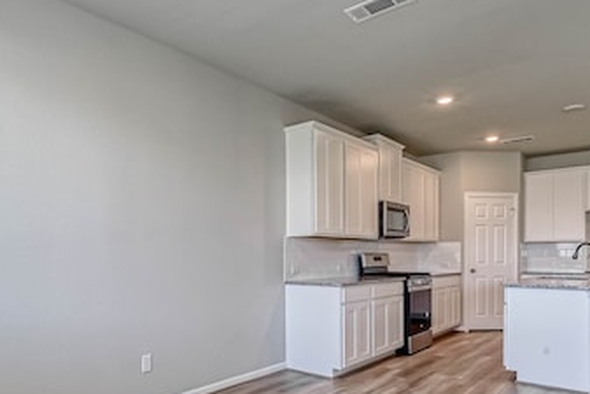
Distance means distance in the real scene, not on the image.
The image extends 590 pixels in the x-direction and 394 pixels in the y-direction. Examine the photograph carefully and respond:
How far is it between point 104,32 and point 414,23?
83.7 inches

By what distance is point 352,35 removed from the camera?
3.59 metres

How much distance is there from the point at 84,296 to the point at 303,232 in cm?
233

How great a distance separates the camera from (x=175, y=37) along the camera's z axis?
3423mm

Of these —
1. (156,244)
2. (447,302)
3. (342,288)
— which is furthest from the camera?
(447,302)

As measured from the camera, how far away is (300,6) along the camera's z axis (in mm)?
3138

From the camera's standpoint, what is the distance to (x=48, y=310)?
8.15 ft

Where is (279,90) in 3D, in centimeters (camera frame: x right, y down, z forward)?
(-20, -100, 455)

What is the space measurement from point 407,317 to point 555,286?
157cm

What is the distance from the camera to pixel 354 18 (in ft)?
10.9

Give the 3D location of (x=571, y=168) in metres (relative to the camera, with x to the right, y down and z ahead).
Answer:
(3.96, -0.33, 7.50)

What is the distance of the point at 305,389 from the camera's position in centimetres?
376

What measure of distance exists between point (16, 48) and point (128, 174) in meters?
1.00

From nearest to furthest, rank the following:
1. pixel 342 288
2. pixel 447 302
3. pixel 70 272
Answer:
1. pixel 70 272
2. pixel 342 288
3. pixel 447 302

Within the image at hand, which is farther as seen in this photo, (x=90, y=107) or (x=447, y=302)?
(x=447, y=302)

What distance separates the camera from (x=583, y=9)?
3446 millimetres

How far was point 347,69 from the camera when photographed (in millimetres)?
4188

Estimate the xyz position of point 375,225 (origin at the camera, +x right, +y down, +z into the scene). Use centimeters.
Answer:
(88, 36, 547)

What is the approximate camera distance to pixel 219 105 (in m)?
3.95

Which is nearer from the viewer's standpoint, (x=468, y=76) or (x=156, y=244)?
(x=156, y=244)

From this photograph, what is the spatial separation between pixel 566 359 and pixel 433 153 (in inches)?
162

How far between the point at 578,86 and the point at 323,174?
2.50 m

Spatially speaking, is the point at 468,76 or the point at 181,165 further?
the point at 468,76
